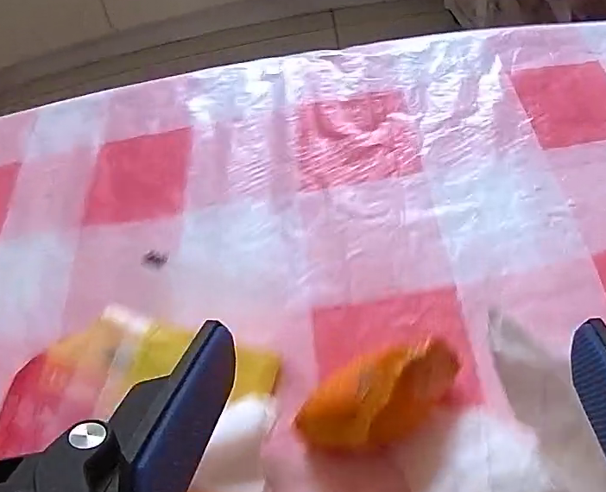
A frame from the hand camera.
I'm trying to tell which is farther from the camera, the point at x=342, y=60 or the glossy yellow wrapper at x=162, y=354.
point at x=342, y=60

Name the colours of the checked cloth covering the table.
Red, pink and white

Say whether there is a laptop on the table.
No, there is no laptop on the table.

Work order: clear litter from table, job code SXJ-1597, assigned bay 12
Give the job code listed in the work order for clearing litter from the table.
The job code is SXJ-1597.

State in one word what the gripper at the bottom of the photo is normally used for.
Grasping

